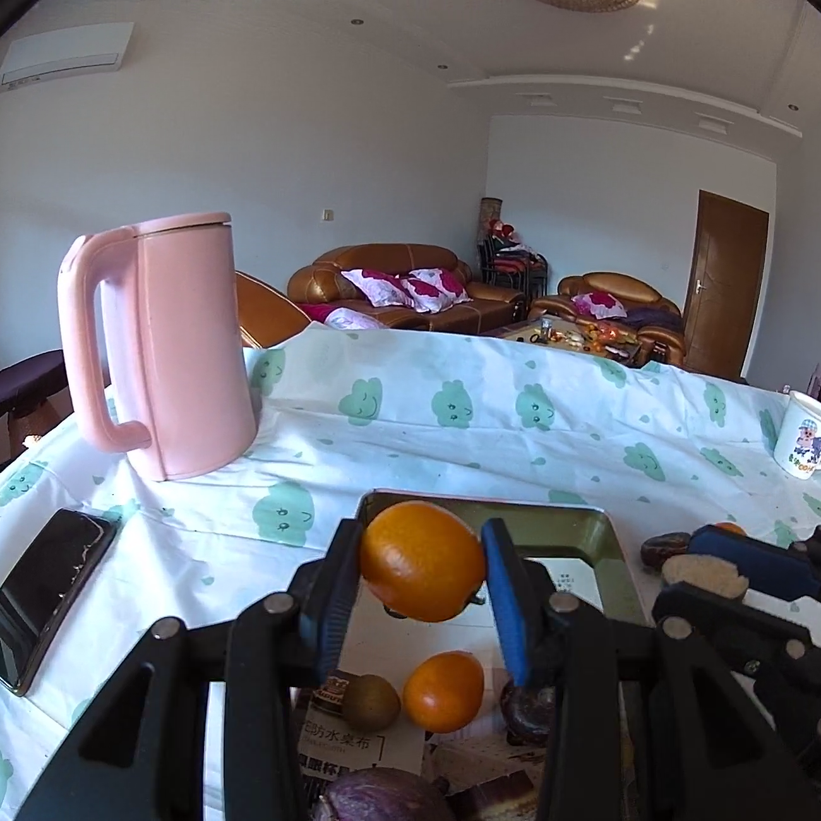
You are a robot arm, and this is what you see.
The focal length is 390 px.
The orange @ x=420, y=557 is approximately 3.6cm in width.
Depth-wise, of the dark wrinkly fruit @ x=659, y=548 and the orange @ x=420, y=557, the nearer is the orange.
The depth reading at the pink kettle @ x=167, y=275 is 22.1cm.
